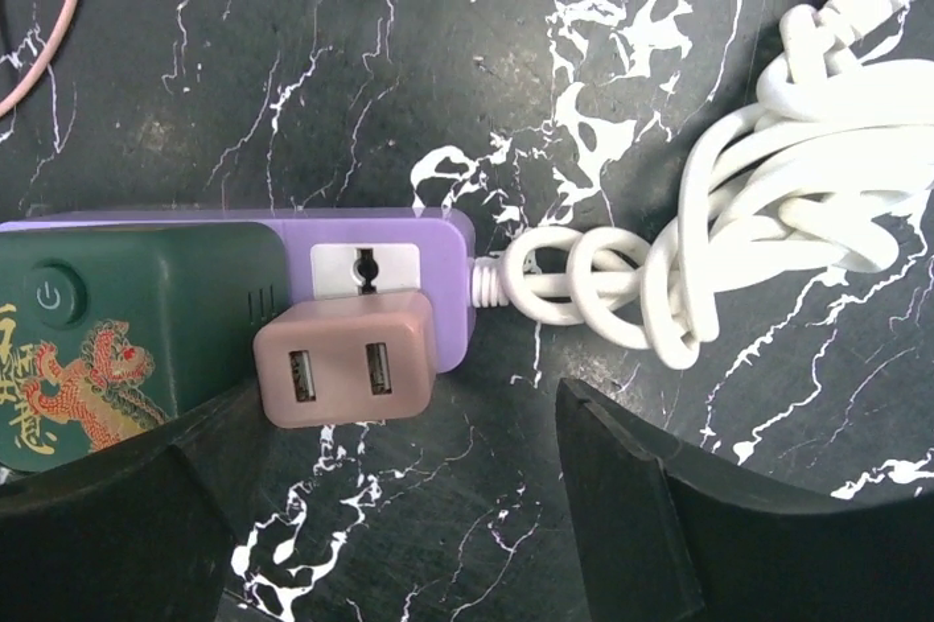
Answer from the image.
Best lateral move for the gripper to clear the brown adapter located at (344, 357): right.
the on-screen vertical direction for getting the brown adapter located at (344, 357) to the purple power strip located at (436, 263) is up
